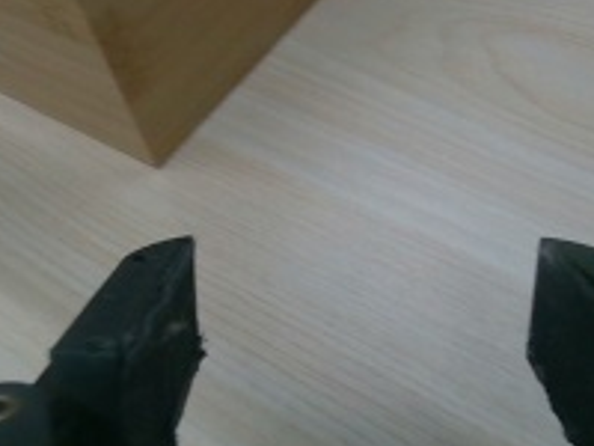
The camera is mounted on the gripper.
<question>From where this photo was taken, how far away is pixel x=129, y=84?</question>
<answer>~15.1 cm</answer>
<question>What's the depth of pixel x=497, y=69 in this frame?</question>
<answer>~17.7 cm</answer>
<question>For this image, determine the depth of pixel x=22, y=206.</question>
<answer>~17.0 cm</answer>
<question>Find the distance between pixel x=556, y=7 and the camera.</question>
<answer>~18.9 cm</answer>
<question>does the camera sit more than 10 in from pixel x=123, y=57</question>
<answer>no</answer>
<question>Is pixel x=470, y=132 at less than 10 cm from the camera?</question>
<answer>no</answer>
